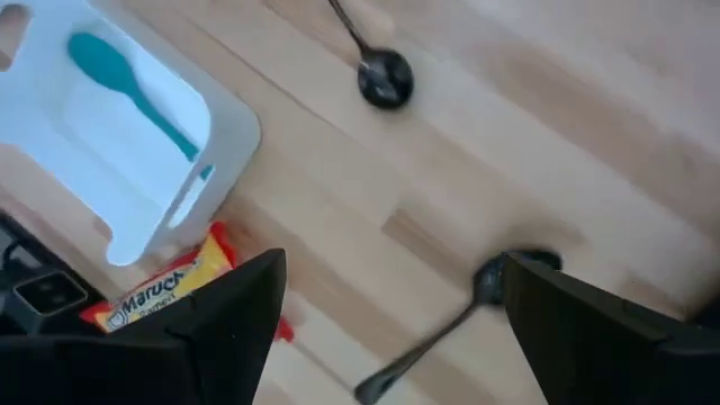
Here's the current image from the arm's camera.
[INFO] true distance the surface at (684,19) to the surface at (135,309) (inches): 17.4
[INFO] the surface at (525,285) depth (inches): 3.5
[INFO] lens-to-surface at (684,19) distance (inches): 8.9
